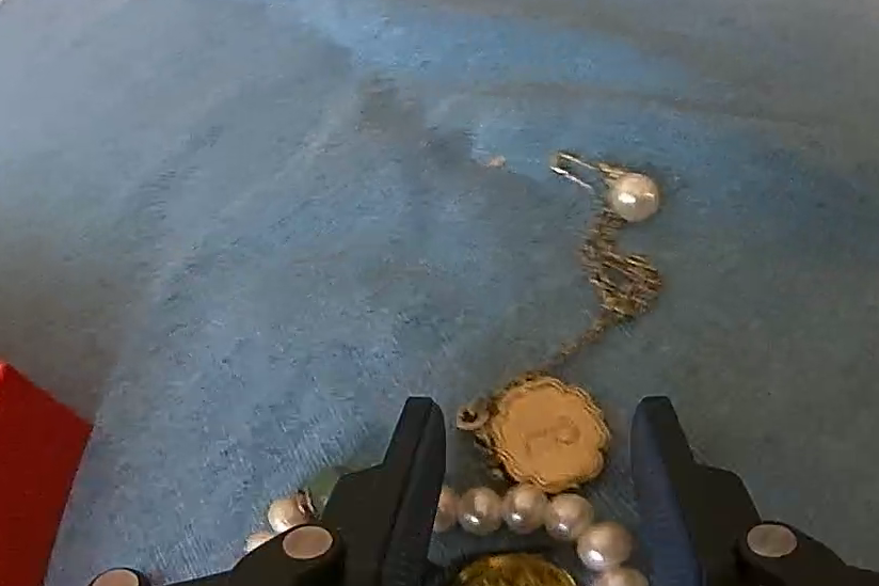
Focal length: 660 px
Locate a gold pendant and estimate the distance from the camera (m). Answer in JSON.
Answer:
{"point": [547, 432], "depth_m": 0.12}
